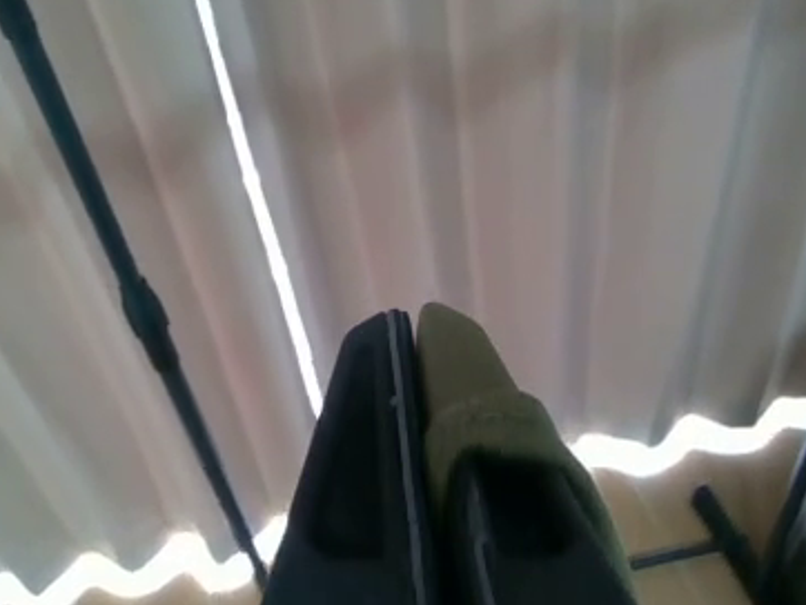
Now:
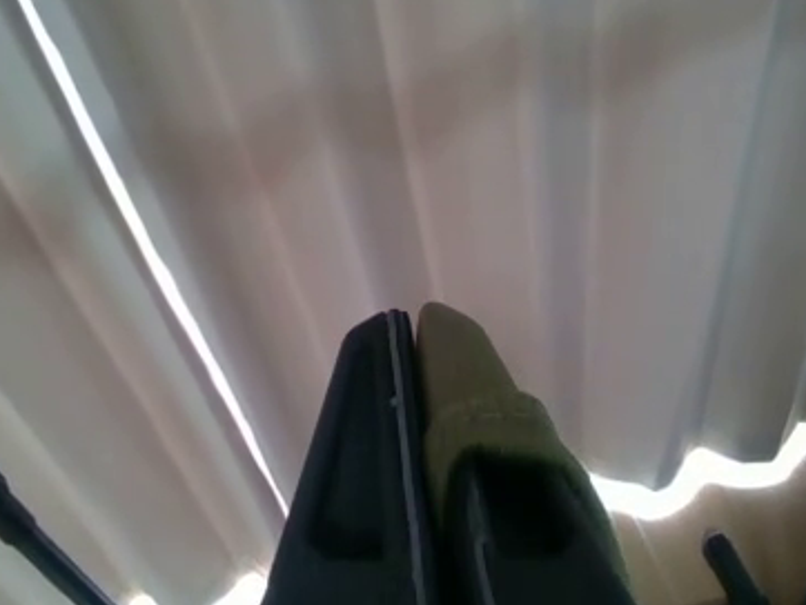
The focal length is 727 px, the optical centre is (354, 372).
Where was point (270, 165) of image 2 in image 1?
[357, 116]
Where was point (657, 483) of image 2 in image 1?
[651, 440]
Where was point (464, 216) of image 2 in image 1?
[506, 171]
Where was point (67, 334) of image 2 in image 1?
[172, 255]
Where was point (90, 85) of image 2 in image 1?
[229, 38]
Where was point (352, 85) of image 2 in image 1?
[430, 53]
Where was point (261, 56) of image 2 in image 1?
[362, 25]
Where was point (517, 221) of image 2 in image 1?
[548, 178]
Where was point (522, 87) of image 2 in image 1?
[560, 63]
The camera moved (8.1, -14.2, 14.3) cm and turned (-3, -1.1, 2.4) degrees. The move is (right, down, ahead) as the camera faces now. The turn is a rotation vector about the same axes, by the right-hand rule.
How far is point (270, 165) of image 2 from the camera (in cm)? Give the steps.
Same point in image 1: (357, 116)
Lens distortion: small
Without the rotation = (357, 116) rotated by (3, 1.1, -2.4) degrees = (359, 72)
Parallax in y = 72 - 165 = -93 px
Pixels from centre = 72 - 372 = -300 px
Depth = (focal length · move down - pixels from centre · move ahead) / parallax = (727 · (-14.2) - (-300) · 14.3) / (-93) = (-10323.4 - (-4290)) / (-93) = -6033.4 / (-93) = 64.9 cm
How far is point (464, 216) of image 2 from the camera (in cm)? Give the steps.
Same point in image 1: (506, 171)
Lens distortion: small
Without the rotation = (506, 171) rotated by (3, 1.1, -2.4) degrees = (514, 122)
Parallax in y = 122 - 216 = -94 px
Pixels from centre = 122 - 372 = -250 px
Depth = (focal length · move down - pixels from centre · move ahead) / parallax = (727 · (-14.2) - (-250) · 14.3) / (-94) = (-10323.4 - (-3575)) / (-94) = -6748.4 / (-94) = 71.8 cm
